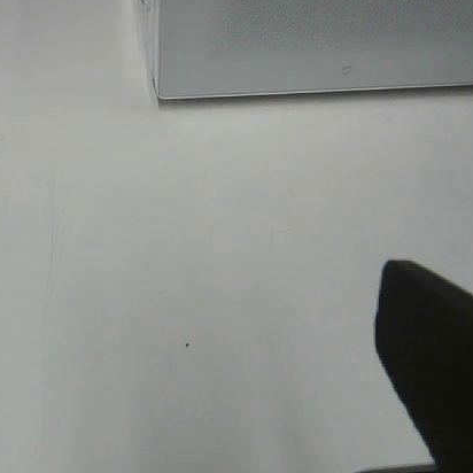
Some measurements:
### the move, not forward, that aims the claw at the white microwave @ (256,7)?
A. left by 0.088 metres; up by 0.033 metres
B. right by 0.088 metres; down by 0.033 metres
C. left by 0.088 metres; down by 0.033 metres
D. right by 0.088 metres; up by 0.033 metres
D.

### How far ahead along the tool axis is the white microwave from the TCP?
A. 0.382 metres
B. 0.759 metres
A.

